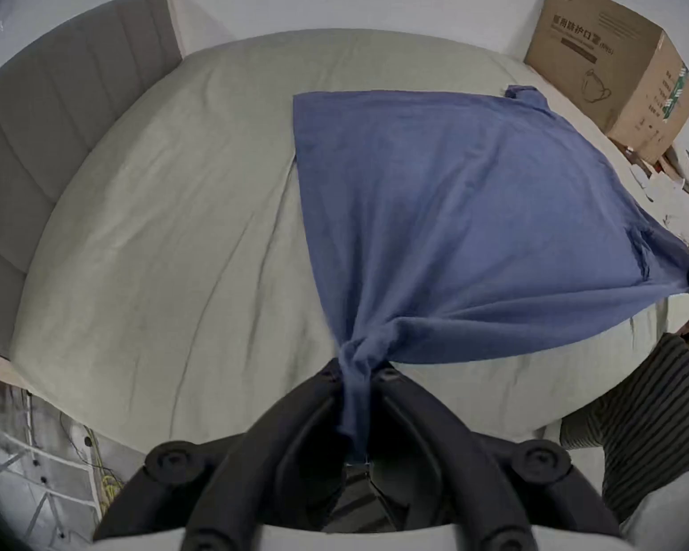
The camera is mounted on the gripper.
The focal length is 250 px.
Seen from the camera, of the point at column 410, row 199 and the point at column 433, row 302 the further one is the point at column 410, row 199.
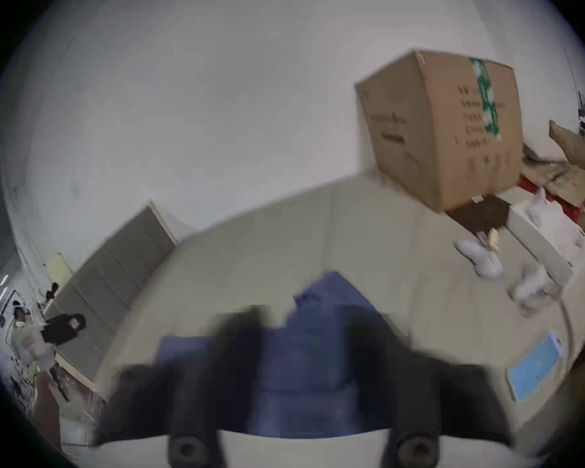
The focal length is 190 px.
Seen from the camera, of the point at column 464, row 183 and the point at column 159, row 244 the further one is the point at column 159, row 244.
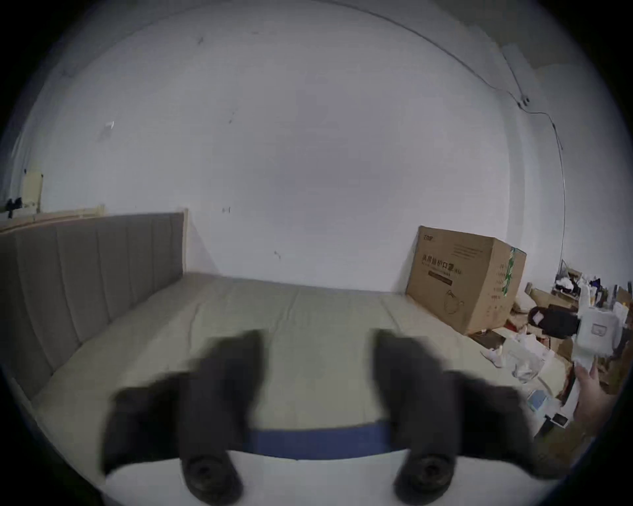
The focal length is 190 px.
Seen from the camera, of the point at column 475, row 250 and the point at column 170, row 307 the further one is the point at column 475, row 250.
